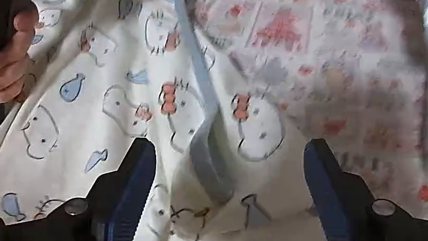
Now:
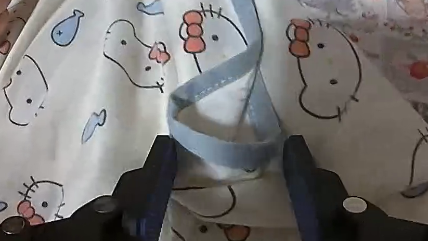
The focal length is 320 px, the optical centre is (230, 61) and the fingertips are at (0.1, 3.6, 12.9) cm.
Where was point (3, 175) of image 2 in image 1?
[23, 194]
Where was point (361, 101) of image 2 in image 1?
[283, 150]
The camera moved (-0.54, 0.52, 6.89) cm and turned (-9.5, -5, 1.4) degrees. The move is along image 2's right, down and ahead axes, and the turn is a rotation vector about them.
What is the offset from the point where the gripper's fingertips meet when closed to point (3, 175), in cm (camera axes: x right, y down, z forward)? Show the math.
Match in image 1: (23, 194)
Lens distortion: significant, but it mostly cancels in the depth
Corrected for the turn = (23, 194) rotated by (9.5, 5, -1.4) degrees = (72, 135)
Disparity in x = 72 - 3 = 69 px
Pixels from centre = 72 - 230 = -158 px
Depth = (focal length × move right - pixels from centre × move ahead) / disparity = (320 × (-0.54) - (-158) × 6.89) / 69 = (-172.8 - (-1088.62)) / 69 = 915.82 / 69 = 13.3 cm
Right of the camera ≈ -12.3 cm
Down from the camera ≈ 6.2 cm
From the fingertips = (right, down, depth) - fingertips = (-12.3, 6.2, 13.3) - (0.1, 3.6, 12.9) = (-12.4, 2.6, 0.4) cm
Would the fingertips close on that exact spot? no
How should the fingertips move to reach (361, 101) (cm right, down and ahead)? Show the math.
Match in image 1: (283, 150)
Lens distortion: too large to triangulate
Depth by eye ≈ 12.5 cm
Right of the camera ≈ 5.5 cm
Down from the camera ≈ 1.7 cm
From the fingertips = (right, down, depth) - fingertips = (5.5, 1.7, 12.5) - (0.1, 3.6, 12.9) = (5.4, -1.9, -0.4) cm
Would the fingertips close on that exact spot? no
